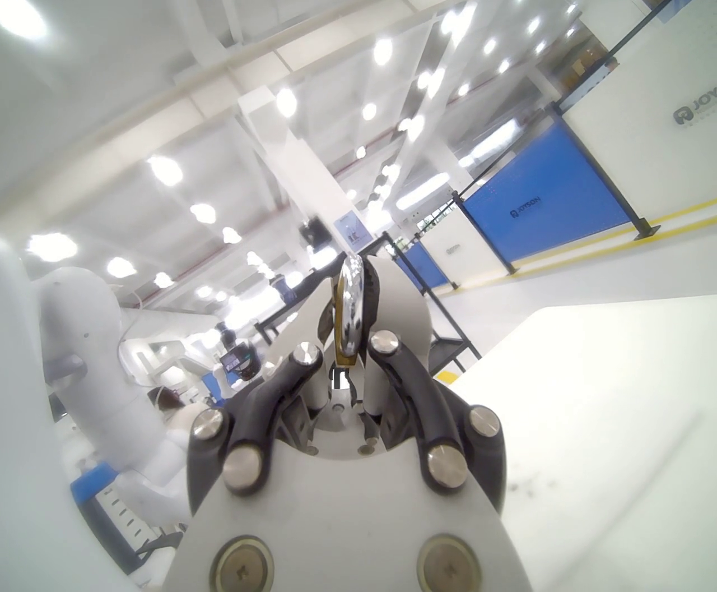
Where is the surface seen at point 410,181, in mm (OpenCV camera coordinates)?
(1500, -2648, 6809)

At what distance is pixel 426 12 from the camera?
391.4 centimetres

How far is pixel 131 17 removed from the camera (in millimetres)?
2545

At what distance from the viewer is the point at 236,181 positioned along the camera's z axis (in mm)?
4907

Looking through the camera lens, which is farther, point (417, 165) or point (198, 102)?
point (417, 165)

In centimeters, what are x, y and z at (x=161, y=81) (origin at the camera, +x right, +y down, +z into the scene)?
(-246.0, -264.3, 327.4)

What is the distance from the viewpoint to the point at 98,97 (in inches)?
117.43

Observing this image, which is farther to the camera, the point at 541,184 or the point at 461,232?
the point at 461,232

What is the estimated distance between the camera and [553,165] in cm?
212.1

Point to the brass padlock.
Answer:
(350, 313)

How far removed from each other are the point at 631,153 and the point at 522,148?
80.6 centimetres

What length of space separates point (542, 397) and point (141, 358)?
6.73 meters

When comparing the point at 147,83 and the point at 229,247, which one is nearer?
the point at 147,83

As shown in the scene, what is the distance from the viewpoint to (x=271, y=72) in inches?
141.66

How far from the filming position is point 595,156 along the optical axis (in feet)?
5.95

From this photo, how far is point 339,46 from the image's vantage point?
12.166 feet

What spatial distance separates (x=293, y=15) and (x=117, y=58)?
7.526 ft

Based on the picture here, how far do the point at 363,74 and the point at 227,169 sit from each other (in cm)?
284.5
